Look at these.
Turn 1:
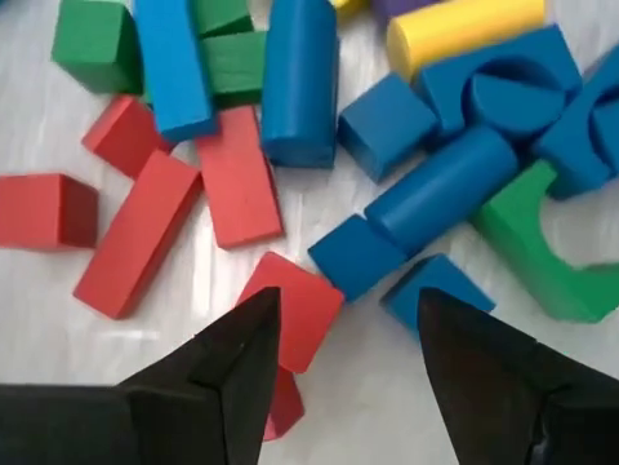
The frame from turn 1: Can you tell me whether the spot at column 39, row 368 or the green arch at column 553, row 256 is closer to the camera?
Comparing the spot at column 39, row 368 and the green arch at column 553, row 256, the smaller distance from the camera belongs to the green arch at column 553, row 256.
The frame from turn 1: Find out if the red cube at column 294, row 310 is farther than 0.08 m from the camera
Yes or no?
Yes.
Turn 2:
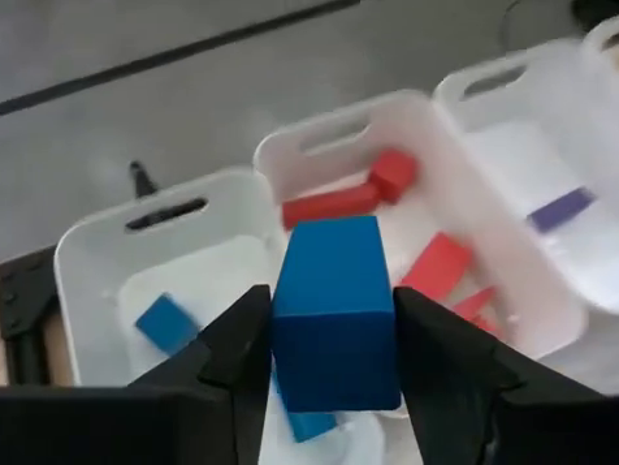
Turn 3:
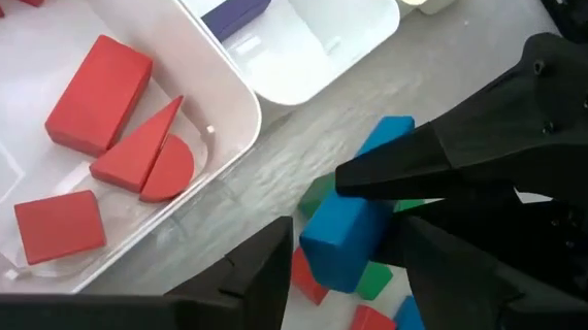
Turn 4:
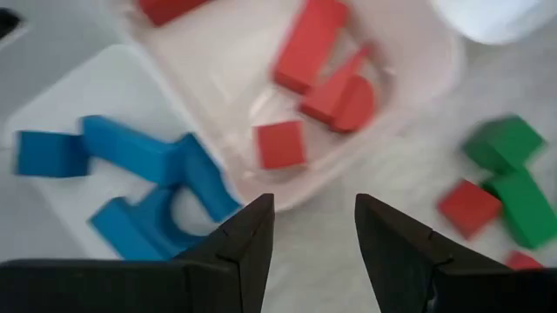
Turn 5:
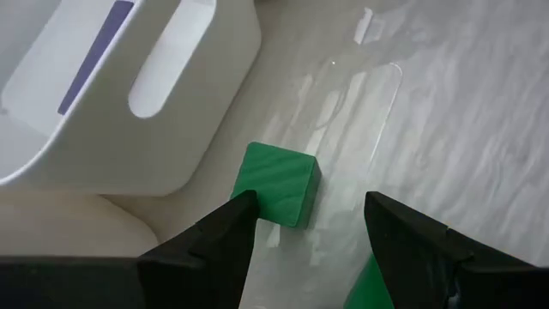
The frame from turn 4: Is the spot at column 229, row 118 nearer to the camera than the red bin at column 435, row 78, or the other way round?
In the depth comparison of the red bin at column 435, row 78 and the spot at column 229, row 118, the closer one is the red bin at column 435, row 78.
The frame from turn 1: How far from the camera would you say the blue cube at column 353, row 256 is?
Along the camera's viewing axis, the blue cube at column 353, row 256 is 0.177 m out.
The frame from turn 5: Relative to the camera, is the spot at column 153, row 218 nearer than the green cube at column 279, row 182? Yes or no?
No.
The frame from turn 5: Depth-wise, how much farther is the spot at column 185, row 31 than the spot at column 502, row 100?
The depth gap between the spot at column 502, row 100 and the farther spot at column 185, row 31 is 0.049 m.
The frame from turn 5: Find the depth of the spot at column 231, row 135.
The estimated depth of the spot at column 231, row 135 from the camera is 0.148 m.
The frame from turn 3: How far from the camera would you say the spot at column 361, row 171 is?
From the look of it, the spot at column 361, row 171 is 0.109 m from the camera.
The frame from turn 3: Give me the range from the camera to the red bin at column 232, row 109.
Relative to the camera, the red bin at column 232, row 109 sits at a depth of 0.188 m.
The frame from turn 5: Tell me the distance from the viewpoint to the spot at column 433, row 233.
The photo places the spot at column 433, row 233 at a depth of 0.070 m.
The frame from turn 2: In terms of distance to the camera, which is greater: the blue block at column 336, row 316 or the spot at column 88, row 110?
Out of the blue block at column 336, row 316 and the spot at column 88, row 110, the one further from the camera is the spot at column 88, row 110.
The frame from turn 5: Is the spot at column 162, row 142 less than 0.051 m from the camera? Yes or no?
No.
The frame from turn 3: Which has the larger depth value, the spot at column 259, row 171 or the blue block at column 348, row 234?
Looking at the spot at column 259, row 171 and the blue block at column 348, row 234, the one further back is the spot at column 259, row 171.
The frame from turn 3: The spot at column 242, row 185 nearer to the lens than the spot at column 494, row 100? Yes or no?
No.
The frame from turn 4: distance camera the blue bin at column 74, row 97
Measured from the camera, the blue bin at column 74, row 97 is 0.211 m away.
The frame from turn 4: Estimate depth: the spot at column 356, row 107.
From the lens, the spot at column 356, row 107 is about 0.189 m away.
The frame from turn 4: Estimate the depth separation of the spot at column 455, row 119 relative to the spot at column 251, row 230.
The offset in depth of the spot at column 455, row 119 relative to the spot at column 251, row 230 is 0.148 m.
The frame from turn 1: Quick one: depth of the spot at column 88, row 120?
Measured from the camera, the spot at column 88, row 120 is 0.207 m away.
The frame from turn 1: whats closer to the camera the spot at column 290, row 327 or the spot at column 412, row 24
Comparing the spot at column 290, row 327 and the spot at column 412, row 24, the smaller distance from the camera belongs to the spot at column 290, row 327.
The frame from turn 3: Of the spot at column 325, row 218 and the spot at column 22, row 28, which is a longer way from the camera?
Of the two, the spot at column 325, row 218 and the spot at column 22, row 28, the farther is the spot at column 22, row 28.
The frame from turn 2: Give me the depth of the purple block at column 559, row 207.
The purple block at column 559, row 207 appears at a camera distance of 0.338 m.
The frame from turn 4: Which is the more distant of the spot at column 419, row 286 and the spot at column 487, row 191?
Of the spot at column 419, row 286 and the spot at column 487, row 191, the one sitting further away is the spot at column 487, row 191.
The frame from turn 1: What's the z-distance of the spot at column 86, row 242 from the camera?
The z-distance from the camera to the spot at column 86, row 242 is 0.189 m.
